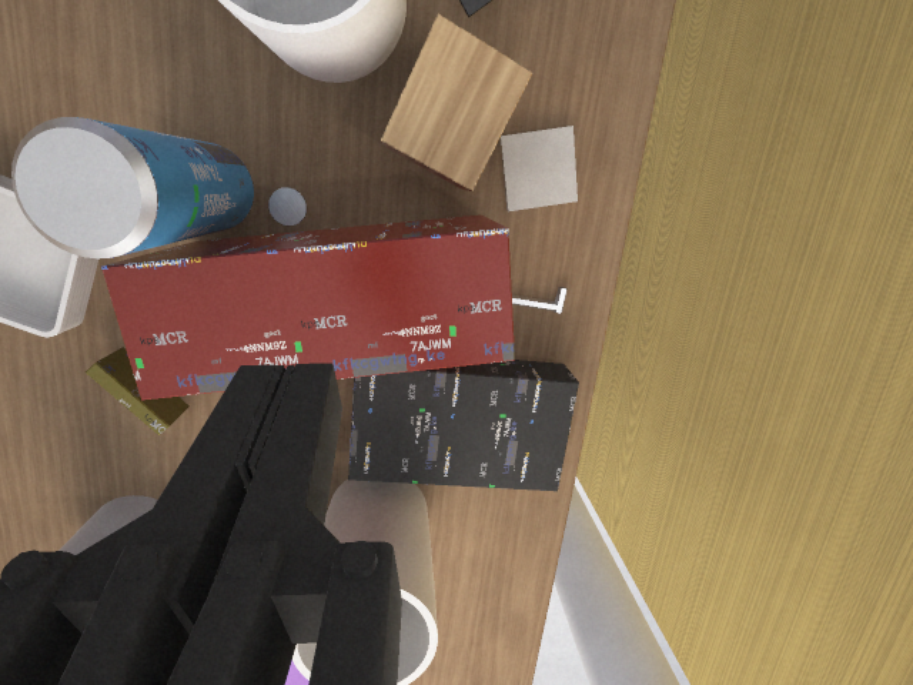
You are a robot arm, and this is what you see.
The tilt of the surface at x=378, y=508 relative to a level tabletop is 88 degrees.
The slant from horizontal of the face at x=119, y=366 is 90 degrees.
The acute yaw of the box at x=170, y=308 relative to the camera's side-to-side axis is 5 degrees.
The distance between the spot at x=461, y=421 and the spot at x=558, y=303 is 10.7 cm.
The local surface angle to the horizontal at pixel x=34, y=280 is 0 degrees.
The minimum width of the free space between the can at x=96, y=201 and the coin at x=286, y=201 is 0.9 cm.
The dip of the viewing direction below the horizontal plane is 72 degrees.
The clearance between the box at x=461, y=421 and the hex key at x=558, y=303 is 3.9 cm.
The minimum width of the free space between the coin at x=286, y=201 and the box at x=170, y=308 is 0.4 cm.
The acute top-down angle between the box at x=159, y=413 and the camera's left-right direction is 51 degrees.
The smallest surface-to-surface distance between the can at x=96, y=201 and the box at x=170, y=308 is 0.5 cm.
